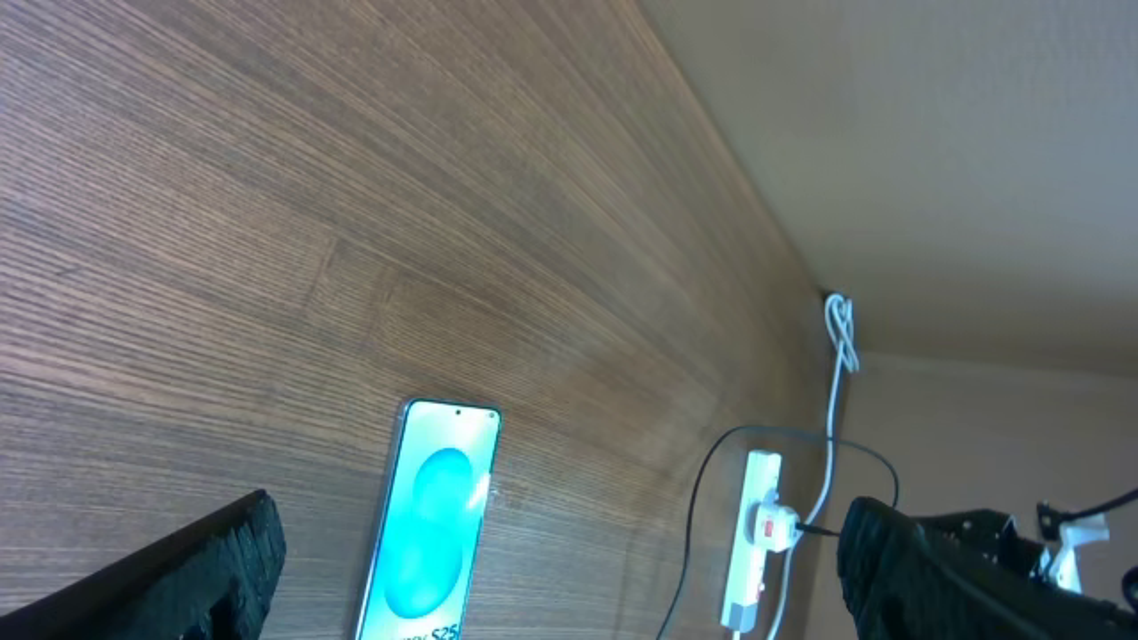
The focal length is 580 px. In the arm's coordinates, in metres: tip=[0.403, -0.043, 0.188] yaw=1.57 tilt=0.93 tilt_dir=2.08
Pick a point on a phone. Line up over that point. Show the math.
Phone: at (445, 443)
Where the gripper would land: (178, 384)
Offset right in the picture ≈ 0.127 m
Offset up in the picture ≈ -0.048 m
Picture right, in the arm's axes = (cos(yaw), sin(yaw)) = (cos(1.57), sin(1.57)) = (0.001, 1.000)
Picture up, in the arm's axes = (-sin(yaw), cos(yaw)) = (-1.000, 0.001)
Move = offset right × picture right + offset up × picture up = 0.127 × (0.001, 1.000) + (-0.048) × (-1.000, 0.001) = (0.048, 0.127) m
Target = tip + move = (0.403, -0.043) + (0.048, 0.127) = (0.451, 0.084) m
Length of the move = √(0.048² + 0.127²) = 0.136 m
Lined up before the move (within 0.02 m)? 0.136 ≥ 0.02, so no
